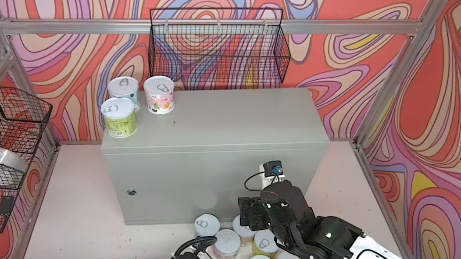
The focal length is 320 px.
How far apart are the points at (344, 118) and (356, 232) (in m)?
0.82
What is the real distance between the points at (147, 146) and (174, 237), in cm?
35.0
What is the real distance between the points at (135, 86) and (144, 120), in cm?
9.2
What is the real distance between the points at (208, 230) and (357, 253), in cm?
48.6
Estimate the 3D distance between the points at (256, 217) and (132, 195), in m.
0.36
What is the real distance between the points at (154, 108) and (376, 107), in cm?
83.1
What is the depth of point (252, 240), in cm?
91.8
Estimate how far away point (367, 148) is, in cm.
126.2
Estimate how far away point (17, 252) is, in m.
0.99
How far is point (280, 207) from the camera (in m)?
0.55
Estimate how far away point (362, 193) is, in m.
1.11
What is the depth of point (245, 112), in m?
0.81
